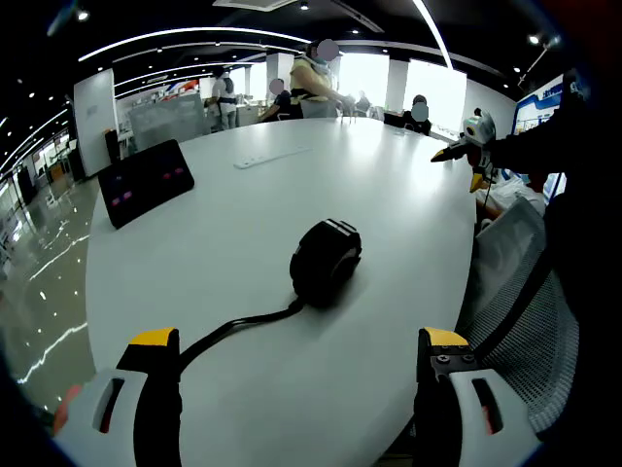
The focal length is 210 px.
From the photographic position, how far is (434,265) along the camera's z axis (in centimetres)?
29.7

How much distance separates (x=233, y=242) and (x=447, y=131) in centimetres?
554.8

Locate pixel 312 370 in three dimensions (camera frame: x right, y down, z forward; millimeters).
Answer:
(6, 130, 173)

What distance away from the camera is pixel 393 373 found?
0.170 m

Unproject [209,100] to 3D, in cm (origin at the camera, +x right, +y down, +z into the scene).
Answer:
(-137.3, -194.3, 220.6)

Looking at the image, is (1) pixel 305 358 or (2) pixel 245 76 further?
(2) pixel 245 76

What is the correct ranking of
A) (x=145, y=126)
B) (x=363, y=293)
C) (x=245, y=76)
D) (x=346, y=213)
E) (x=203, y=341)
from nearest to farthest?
(x=203, y=341), (x=363, y=293), (x=346, y=213), (x=145, y=126), (x=245, y=76)

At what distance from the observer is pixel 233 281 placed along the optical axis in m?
0.252

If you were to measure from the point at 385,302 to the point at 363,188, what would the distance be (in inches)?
12.61

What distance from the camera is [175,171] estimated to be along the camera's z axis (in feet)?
1.336

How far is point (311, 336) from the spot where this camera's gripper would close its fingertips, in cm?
9.9

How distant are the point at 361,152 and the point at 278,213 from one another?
0.534m

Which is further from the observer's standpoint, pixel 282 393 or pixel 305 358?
pixel 305 358

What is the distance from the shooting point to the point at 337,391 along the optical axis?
0.157m

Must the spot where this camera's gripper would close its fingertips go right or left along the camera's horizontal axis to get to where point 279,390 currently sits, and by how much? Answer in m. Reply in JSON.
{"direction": "left", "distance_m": 0.029}

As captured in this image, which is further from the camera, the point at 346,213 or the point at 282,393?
the point at 346,213

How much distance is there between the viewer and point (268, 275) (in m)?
0.265

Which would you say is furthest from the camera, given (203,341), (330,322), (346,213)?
(346,213)

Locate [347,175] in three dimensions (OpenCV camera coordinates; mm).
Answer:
(113, -171, 541)

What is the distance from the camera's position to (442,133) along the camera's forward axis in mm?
3775

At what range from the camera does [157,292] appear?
8.79 inches

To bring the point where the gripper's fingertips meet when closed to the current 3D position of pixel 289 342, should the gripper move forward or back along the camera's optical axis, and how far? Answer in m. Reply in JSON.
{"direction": "forward", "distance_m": 0.079}

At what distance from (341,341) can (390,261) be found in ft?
0.515

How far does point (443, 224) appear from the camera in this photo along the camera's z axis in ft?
1.286

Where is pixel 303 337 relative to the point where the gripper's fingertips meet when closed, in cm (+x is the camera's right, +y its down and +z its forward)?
(-0.6, 4.7, 8.5)

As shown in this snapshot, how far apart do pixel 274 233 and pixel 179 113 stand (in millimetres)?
1077

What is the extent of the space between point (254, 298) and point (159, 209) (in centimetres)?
32.6
